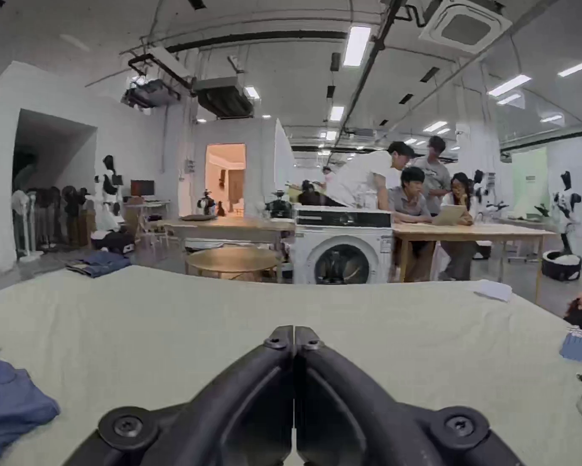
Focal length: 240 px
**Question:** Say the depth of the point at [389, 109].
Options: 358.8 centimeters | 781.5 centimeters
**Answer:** 781.5 centimeters

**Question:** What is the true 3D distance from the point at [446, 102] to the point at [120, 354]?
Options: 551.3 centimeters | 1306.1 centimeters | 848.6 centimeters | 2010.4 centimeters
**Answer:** 848.6 centimeters

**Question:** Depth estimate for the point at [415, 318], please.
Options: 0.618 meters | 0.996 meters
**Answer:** 0.618 meters

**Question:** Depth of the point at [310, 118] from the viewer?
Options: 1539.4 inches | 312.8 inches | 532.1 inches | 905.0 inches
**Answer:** 312.8 inches

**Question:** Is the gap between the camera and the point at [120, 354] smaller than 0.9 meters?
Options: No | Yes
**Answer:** Yes

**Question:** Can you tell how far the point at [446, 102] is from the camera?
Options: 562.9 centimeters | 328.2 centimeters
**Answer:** 562.9 centimeters

